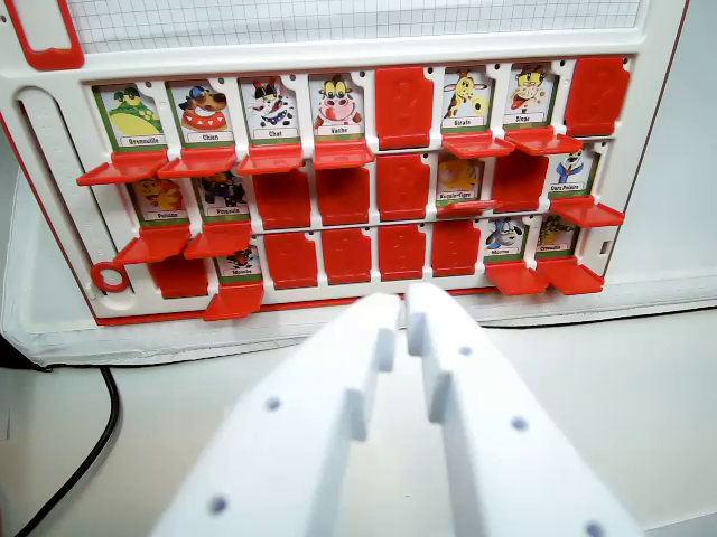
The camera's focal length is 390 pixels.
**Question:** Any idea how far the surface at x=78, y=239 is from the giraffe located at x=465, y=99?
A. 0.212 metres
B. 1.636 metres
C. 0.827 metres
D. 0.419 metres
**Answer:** A

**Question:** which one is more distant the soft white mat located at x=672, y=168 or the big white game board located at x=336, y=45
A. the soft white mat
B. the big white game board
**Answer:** A

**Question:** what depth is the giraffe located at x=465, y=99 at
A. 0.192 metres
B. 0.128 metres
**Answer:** A

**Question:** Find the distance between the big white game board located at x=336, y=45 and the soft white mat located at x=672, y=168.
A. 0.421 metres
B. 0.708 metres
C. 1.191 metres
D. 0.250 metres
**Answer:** D

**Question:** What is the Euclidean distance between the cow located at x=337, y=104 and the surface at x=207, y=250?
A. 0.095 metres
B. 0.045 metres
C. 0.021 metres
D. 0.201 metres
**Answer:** A

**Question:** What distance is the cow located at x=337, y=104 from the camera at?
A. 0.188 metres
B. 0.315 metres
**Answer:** A

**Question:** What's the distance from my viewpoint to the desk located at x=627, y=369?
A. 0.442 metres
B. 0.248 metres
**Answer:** B

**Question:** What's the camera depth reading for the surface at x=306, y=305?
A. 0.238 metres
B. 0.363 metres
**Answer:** A

